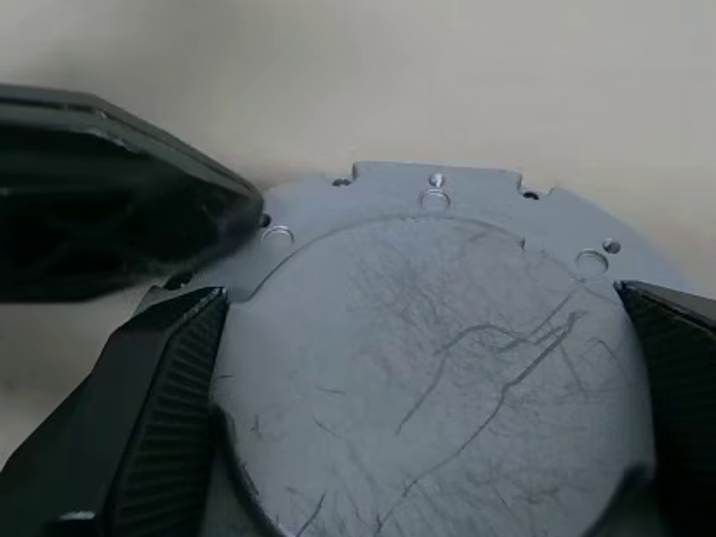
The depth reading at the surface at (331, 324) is 9 centimetres.
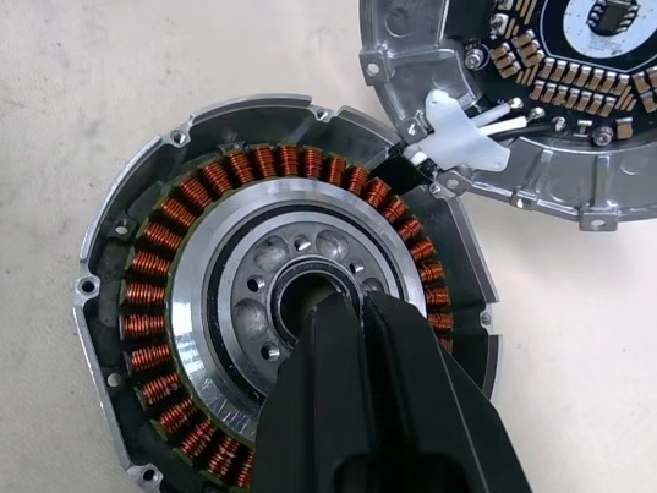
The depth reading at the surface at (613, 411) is 17 centimetres.
